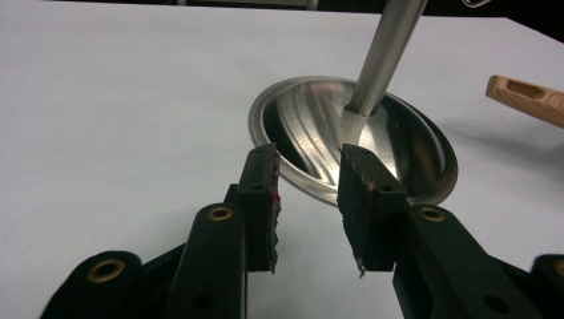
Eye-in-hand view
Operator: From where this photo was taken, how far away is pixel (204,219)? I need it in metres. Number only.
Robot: 0.068
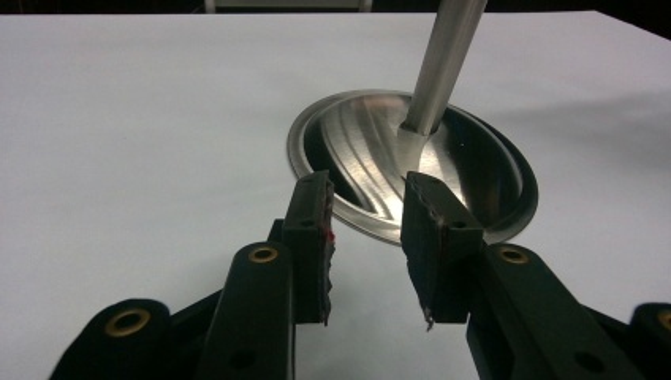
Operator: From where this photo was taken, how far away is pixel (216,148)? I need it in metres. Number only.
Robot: 0.190
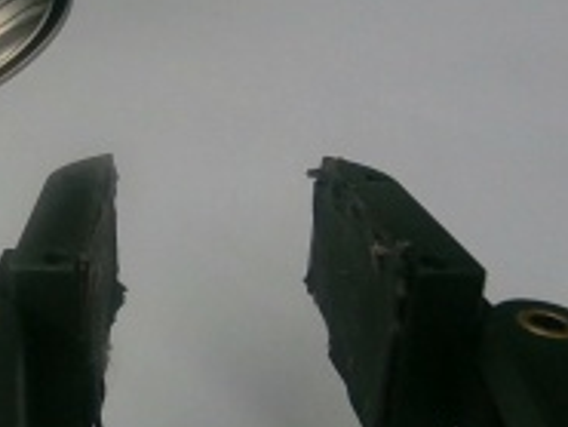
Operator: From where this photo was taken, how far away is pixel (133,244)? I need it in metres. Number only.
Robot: 0.219
